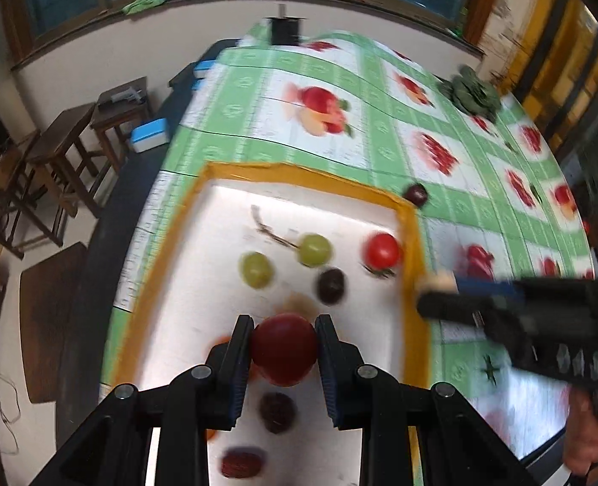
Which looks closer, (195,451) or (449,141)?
(195,451)

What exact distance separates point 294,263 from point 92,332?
0.184m

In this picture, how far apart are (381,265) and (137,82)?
4.283ft

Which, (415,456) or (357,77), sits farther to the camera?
(357,77)

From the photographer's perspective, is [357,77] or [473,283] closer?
[473,283]

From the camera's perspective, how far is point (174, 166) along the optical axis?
22.7 centimetres

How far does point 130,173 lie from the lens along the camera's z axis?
0.791 ft

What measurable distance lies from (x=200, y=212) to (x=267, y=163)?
0.237 ft

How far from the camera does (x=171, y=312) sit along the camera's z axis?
0.570ft

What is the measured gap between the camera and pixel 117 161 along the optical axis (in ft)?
3.246

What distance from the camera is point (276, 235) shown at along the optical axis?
0.221m

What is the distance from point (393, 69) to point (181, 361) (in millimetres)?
592

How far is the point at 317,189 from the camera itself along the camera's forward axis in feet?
0.722

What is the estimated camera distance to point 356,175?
285 millimetres

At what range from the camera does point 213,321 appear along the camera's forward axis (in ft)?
0.584

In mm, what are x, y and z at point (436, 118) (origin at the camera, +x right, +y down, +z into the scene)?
(260, -235, 404)

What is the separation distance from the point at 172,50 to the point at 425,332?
1.441m

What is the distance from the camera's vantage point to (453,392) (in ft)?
0.205

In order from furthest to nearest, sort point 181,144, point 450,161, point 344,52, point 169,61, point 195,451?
point 169,61 > point 344,52 > point 450,161 > point 181,144 > point 195,451

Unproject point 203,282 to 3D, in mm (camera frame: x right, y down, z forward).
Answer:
(-74, 30, 190)

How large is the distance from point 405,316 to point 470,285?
65 millimetres

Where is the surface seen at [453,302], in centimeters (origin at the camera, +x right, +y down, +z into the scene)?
(7.6, 2.8, 10.9)

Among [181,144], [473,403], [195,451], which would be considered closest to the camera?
[195,451]
